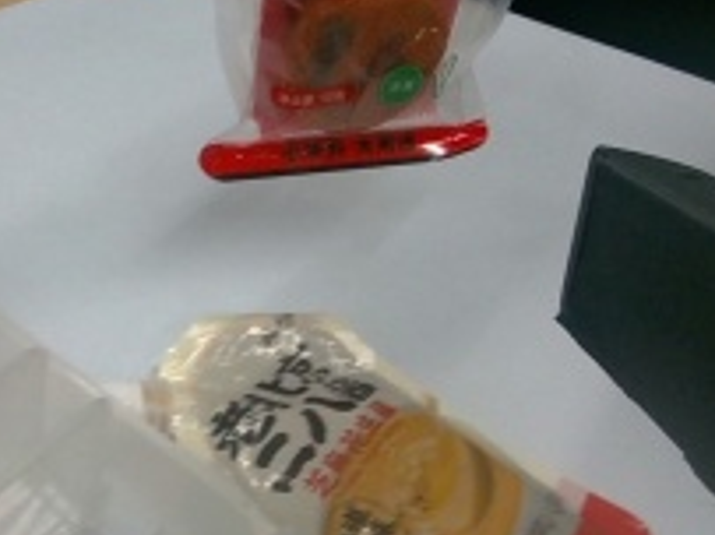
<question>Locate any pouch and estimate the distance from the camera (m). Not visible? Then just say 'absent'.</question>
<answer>(389, 480), 0.249 m</answer>
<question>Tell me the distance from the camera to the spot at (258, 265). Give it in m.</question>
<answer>roughly 0.334 m</answer>
